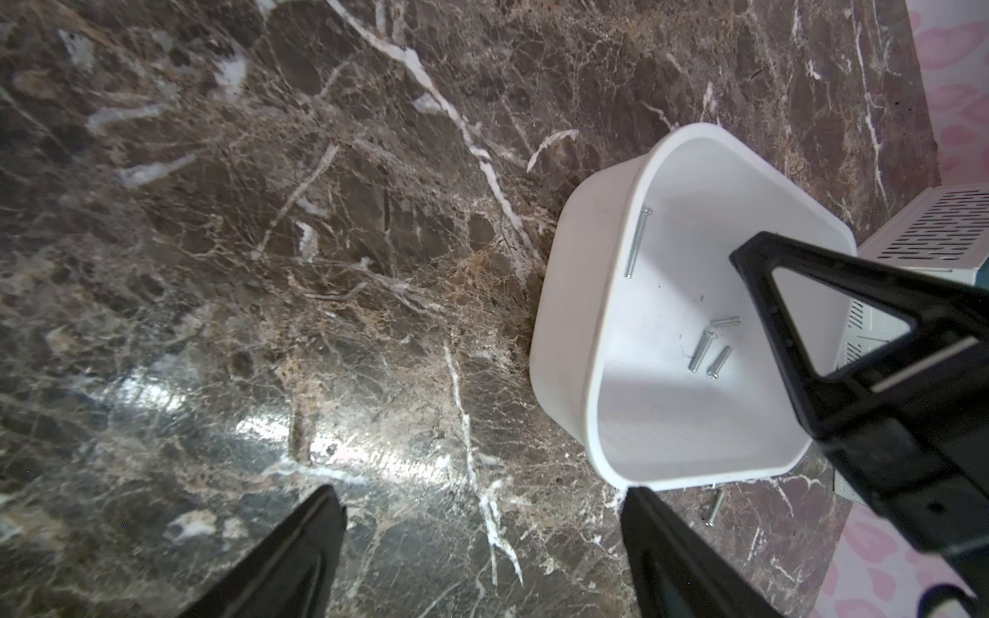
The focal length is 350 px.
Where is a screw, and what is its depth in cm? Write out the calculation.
Pixel: (709, 336)
Endpoints: (689, 369), (711, 331)
Size in the image = sqrt((711 - 689)^2 + (369 - 331)^2) = 44 px
Physical size ≈ 3.3 cm
Depth = focal length * physical size / size in the image = 350 * 3.3 / 44 = 26.2 cm
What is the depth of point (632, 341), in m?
0.238
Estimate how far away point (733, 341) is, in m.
0.270
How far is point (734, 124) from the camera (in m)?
0.264
